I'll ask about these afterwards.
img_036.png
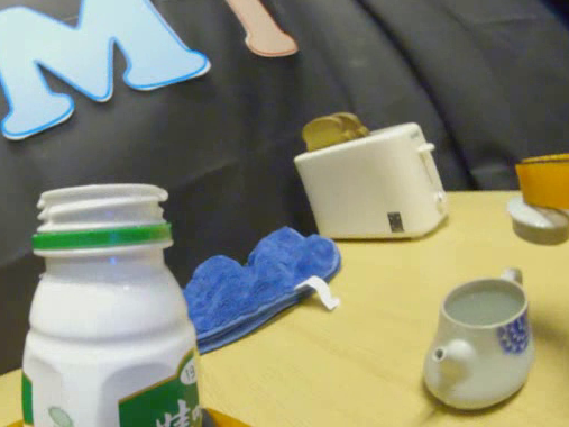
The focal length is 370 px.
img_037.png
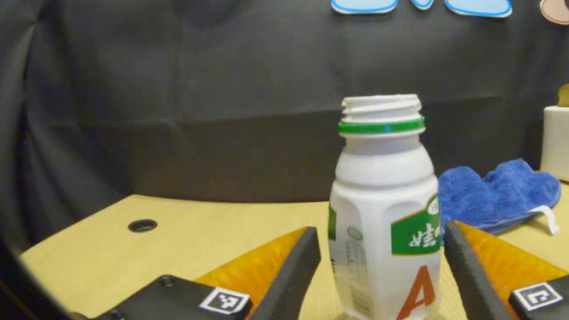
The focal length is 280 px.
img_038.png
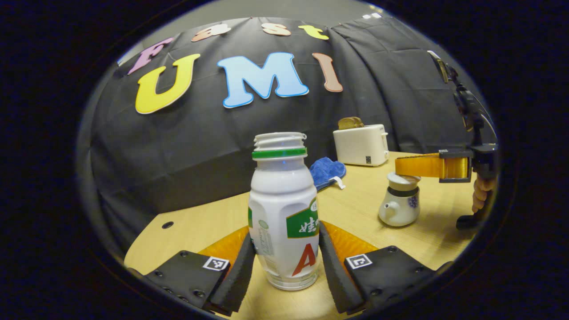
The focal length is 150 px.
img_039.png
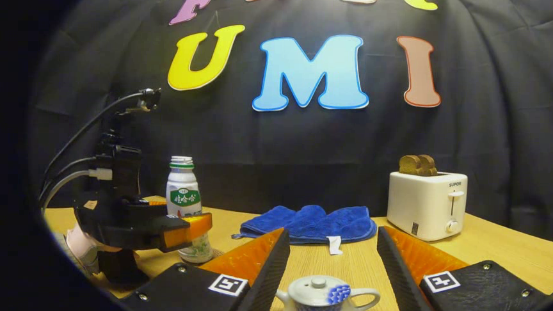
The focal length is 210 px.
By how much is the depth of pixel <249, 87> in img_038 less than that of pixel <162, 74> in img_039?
18.7 cm

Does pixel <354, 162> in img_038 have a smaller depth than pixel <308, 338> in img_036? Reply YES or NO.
NO

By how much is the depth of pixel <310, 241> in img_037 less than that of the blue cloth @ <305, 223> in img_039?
28.6 cm

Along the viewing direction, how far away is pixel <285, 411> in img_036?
25.1 cm

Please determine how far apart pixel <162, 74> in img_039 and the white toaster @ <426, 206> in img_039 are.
98.0 cm

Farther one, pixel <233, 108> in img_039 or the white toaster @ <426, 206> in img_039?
pixel <233, 108> in img_039

